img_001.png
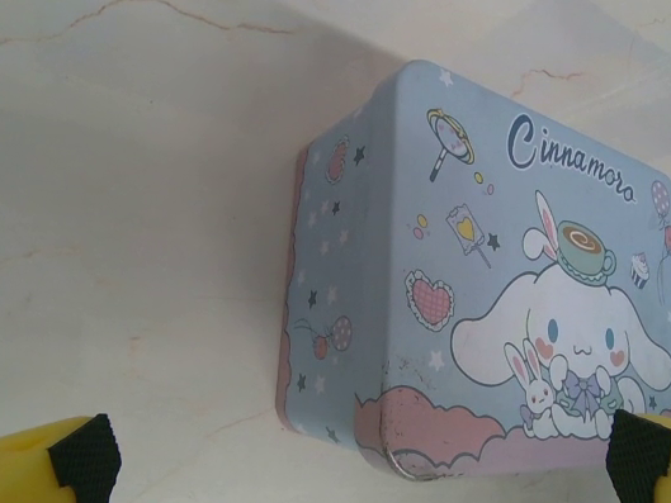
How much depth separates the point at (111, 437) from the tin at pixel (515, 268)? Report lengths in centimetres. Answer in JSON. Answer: {"answer_cm": 7.1}
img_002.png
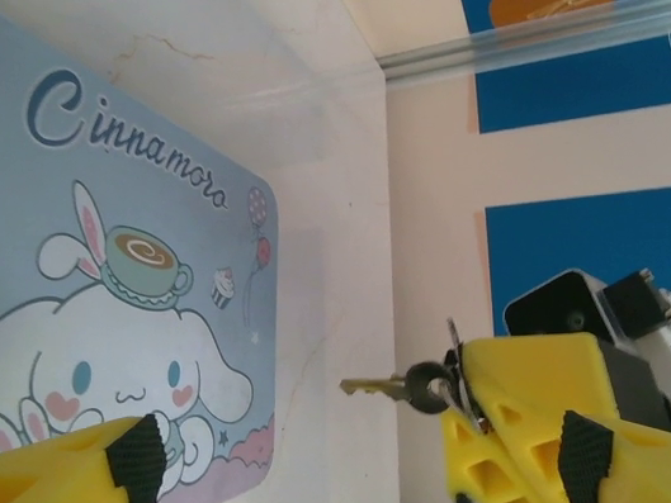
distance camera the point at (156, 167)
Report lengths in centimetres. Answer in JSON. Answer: {"answer_cm": 15.9}
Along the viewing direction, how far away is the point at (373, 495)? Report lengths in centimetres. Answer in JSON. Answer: {"answer_cm": 54.1}
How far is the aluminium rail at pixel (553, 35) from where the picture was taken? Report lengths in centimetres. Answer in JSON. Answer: {"answer_cm": 68.6}
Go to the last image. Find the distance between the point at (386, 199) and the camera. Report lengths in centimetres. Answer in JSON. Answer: {"answer_cm": 68.7}
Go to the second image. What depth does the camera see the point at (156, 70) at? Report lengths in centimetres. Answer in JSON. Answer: {"answer_cm": 27.6}
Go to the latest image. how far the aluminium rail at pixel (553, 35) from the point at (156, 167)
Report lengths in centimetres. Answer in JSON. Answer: {"answer_cm": 69.8}
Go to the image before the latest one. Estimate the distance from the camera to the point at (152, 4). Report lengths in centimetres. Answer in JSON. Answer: {"answer_cm": 19.7}
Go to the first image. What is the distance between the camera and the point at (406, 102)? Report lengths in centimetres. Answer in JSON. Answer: {"answer_cm": 15.3}
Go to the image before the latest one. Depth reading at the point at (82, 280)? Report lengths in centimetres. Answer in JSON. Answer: {"answer_cm": 16.9}
